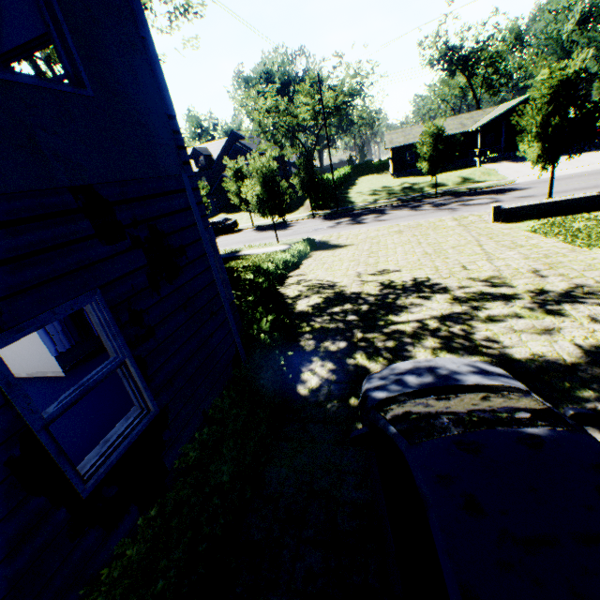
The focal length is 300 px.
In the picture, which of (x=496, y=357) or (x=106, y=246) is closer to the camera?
(x=106, y=246)

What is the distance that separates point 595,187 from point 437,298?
20158 mm

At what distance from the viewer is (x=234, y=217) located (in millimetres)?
43281

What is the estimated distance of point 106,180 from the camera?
10.3 ft

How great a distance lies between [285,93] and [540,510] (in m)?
89.0

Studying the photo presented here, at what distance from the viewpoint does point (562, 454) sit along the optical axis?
6.75 ft

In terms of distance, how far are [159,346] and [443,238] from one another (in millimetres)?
14365

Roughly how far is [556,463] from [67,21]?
18.1ft

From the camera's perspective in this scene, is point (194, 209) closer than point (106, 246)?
No

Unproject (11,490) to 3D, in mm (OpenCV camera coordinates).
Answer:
(-2095, 1386, 2180)

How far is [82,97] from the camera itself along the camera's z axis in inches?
116

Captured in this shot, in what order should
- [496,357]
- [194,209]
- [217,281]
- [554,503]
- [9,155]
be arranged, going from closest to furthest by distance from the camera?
[554,503] < [9,155] < [194,209] < [217,281] < [496,357]

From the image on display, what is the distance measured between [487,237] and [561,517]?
13.7m

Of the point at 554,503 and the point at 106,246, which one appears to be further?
the point at 106,246

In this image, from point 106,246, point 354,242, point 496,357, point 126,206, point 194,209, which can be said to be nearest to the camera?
point 106,246

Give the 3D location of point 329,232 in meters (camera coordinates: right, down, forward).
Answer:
(2.22, -5.04, 22.58)

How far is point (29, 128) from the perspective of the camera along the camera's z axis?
2484 millimetres

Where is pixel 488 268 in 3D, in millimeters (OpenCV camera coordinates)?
(5633, -936, 8945)

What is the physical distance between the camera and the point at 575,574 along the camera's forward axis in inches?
58.7

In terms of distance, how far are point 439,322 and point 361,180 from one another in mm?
53261

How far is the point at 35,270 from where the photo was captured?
2.44m

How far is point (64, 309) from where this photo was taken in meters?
2.62

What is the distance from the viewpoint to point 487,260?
9789mm
